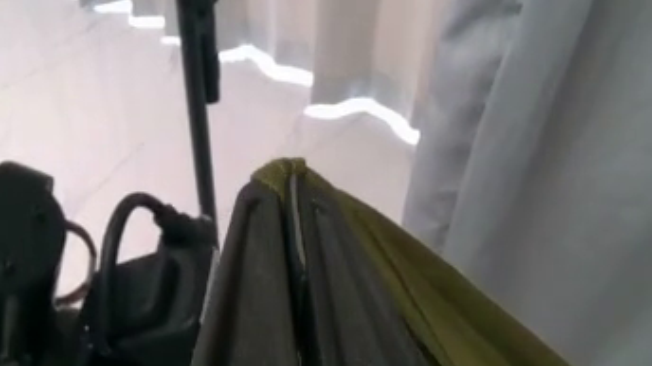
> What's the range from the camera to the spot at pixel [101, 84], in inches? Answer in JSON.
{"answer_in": 62.8}
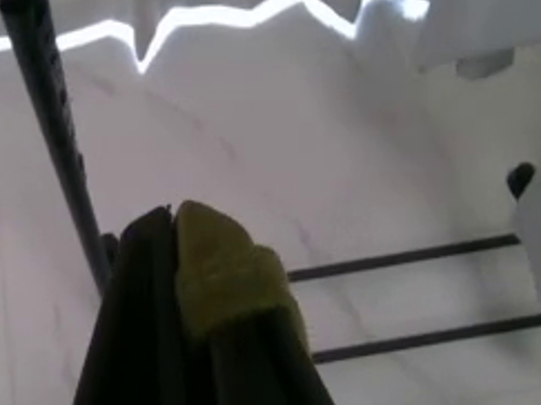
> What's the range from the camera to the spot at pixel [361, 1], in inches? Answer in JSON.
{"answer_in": 58.0}
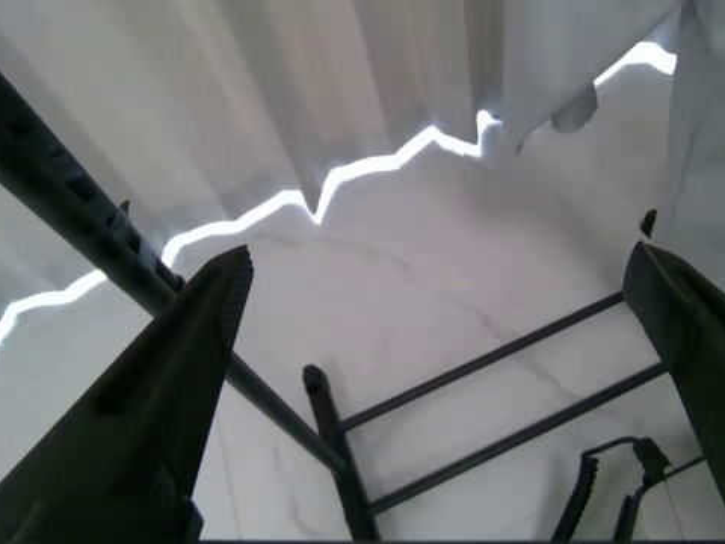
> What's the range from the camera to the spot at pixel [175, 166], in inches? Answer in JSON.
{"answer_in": 41.8}
